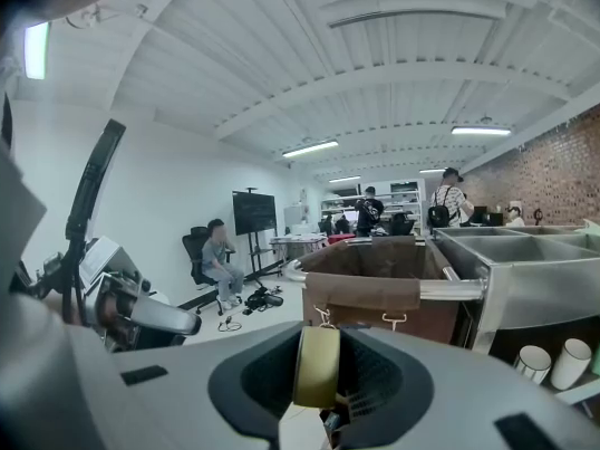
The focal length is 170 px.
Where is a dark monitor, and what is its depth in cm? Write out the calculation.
Position in the image: (253, 210)
Endpoints: (253, 194), (256, 232)
Apparent size = √((256 − 253)² + (232 − 194)²) = 38 px
Real size ≈ 78.7 cm
Distance from the camera = focal length × real size ÷ apparent size = 170 × 78.7 ÷ 38 = 352.1 cm
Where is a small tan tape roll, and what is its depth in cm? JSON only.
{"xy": [318, 353], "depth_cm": 8.0}
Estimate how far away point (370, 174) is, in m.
4.852
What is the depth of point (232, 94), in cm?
174.8
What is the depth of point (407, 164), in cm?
444.7
